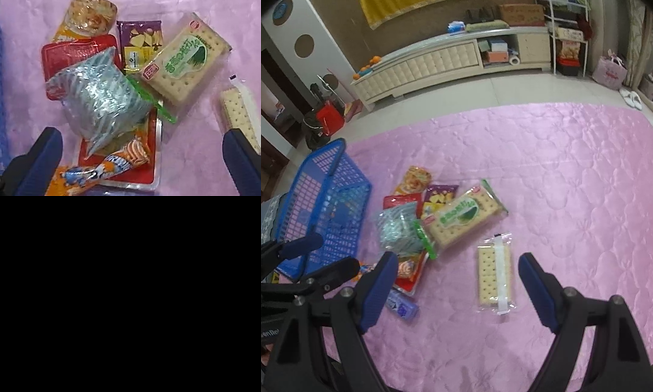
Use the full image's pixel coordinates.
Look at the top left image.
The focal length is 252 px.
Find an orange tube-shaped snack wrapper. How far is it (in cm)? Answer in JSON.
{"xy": [96, 173], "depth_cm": 18.7}
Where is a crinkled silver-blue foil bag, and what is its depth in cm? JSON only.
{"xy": [102, 103], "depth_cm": 20.2}
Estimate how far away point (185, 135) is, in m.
0.236
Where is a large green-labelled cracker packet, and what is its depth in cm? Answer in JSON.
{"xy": [184, 59], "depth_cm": 25.0}
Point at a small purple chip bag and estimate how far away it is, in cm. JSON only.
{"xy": [139, 43], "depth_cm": 26.2}
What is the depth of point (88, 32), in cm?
26.0
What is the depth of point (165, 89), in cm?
23.4
